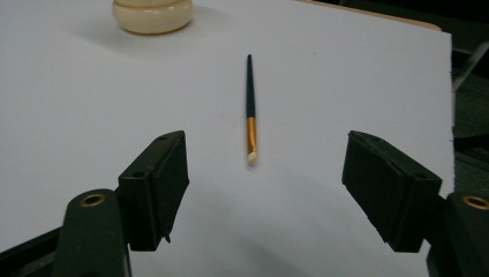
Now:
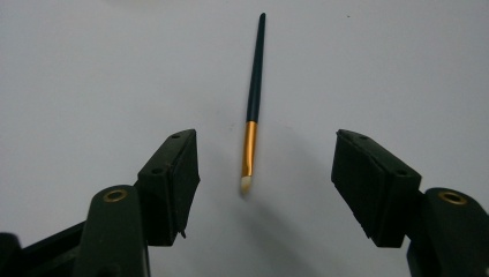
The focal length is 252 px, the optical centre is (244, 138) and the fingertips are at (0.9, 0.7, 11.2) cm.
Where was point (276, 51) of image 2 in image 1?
[263, 76]
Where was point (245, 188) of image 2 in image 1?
[251, 163]
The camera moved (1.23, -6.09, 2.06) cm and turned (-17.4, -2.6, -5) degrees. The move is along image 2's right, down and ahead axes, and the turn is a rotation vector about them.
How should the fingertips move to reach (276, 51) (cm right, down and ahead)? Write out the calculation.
Match in image 1: (263, 76)
Lens distortion: small
With the camera's turn undone = (263, 76) rotated by (17.4, 2.6, 5) degrees = (288, -12)
Parallax in y = -12 - 51 = -63 px
Pixels from centre = -12 - 138 = -150 px
Depth = (focal length * move down - pixels from centre * move ahead) / parallax = (252 * (-6.09) - (-150) * 2.06) / (-63) = (-1534.68 - (-309)) / (-63) = -1225.68 / (-63) = 19.5 cm
Right of the camera = (x - centre x) * depth / focal length = (276 - 244) * 19.5 / 252 = 2.5 cm
Down from the camera = (y - centre y) * depth / focal length = (51 - 138) * 19.5 / 252 = -6.7 cm
From the fingertips = (right, down, depth) - fingertips = (2.5, -6.7, 19.5) - (0.9, 0.7, 11.2) = (1.6, -7.4, 8.3) cm
Is that point where the fingertips would close? no
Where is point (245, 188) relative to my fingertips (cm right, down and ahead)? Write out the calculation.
Match in image 1: (251, 163)
Lens distortion: small
With the camera's turn undone = (251, 163) rotated by (17.4, 2.6, 5) degrees = (264, 87)
Parallax in y = 87 - 188 = -101 px
Pixels from centre = 87 - 138 = -51 px
Depth = (focal length * move down - pixels from centre * move ahead) / parallax = (252 * (-6.09) - (-51) * 2.06) / (-101) = (-1534.68 - (-105.06)) / (-101) = -1429.62 / (-101) = 14.2 cm
Right of the camera = (x - centre x) * depth / focal length = (245 - 244) * 14.2 / 252 = 0.1 cm
Down from the camera = (y - centre y) * depth / focal length = (188 - 138) * 14.2 / 252 = 2.8 cm
From the fingertips = (right, down, depth) - fingertips = (0.1, 2.8, 14.2) - (0.9, 0.7, 11.2) = (-0.8, 2.1, 3.0) cm
Is that point where the fingertips would close? no
